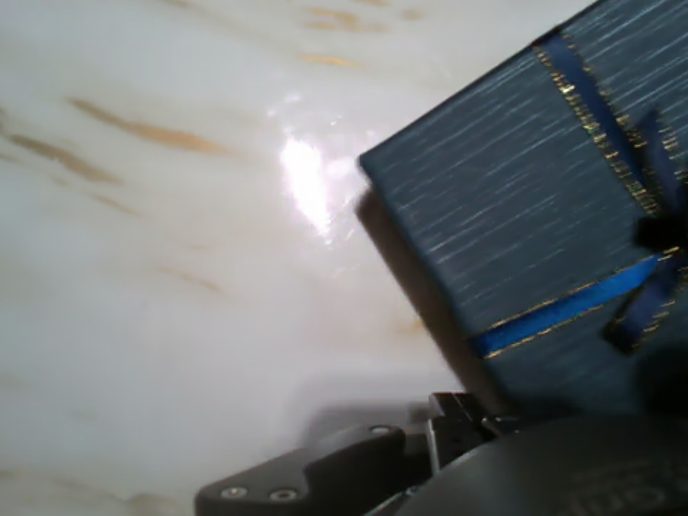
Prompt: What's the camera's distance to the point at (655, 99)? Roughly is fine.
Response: It's roughly 8 in from the lens.

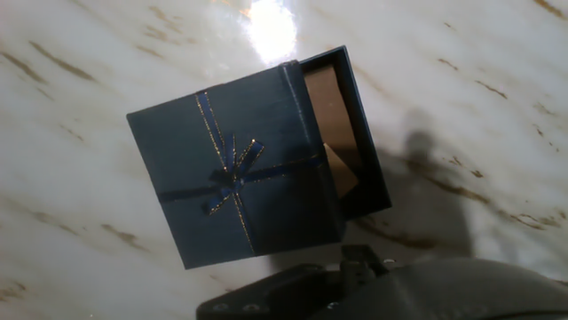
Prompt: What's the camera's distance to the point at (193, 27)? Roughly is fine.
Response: It's roughly 15 in from the lens.

